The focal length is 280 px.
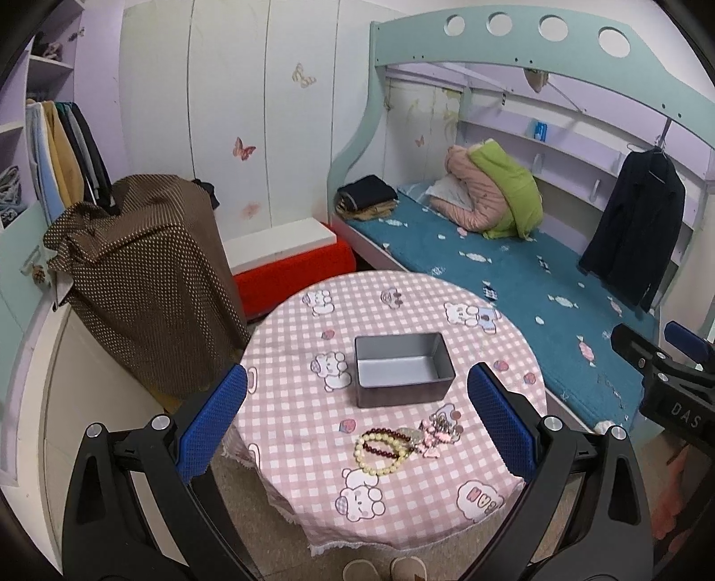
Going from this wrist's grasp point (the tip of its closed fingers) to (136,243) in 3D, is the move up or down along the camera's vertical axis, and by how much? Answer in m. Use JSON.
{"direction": "up", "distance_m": 0.150}

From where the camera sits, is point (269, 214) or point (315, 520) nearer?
point (315, 520)

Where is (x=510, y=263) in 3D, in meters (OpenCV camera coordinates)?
(0.776, -0.126, 1.250)

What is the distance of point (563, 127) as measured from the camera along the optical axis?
1164 millimetres

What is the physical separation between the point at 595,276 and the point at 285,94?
2.02 meters

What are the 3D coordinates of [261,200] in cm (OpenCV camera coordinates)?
(-54.2, -48.5, 141.5)

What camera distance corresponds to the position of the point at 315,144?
1.39 m

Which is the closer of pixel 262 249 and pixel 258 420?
pixel 258 420

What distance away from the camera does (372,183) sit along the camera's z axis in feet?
5.06

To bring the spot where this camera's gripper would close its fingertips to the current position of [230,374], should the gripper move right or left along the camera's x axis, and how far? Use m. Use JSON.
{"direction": "left", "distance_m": 0.051}

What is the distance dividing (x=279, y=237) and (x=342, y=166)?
57.9 centimetres

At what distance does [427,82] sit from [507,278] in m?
1.42

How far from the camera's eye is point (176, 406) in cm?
89.9

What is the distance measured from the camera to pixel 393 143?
1.64m

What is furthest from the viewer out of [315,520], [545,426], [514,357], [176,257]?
[176,257]

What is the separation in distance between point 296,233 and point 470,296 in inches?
43.33

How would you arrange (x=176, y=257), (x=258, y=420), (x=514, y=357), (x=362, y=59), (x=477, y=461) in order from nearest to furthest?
(x=477, y=461) → (x=258, y=420) → (x=514, y=357) → (x=176, y=257) → (x=362, y=59)

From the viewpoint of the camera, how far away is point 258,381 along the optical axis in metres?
0.42

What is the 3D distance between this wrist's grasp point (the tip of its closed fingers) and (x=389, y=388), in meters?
0.25

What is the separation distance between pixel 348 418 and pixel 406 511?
0.544ft

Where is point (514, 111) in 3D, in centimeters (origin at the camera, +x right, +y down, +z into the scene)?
(110.7, -125.1, 141.6)

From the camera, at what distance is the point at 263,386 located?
413 mm

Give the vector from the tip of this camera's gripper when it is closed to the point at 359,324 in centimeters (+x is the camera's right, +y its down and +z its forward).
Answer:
(0.3, 3.7, 40.3)

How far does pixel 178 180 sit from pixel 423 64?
161.3 centimetres

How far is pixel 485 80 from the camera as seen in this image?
121.2 cm

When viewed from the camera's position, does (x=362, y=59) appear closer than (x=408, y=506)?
No

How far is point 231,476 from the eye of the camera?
2.642 feet
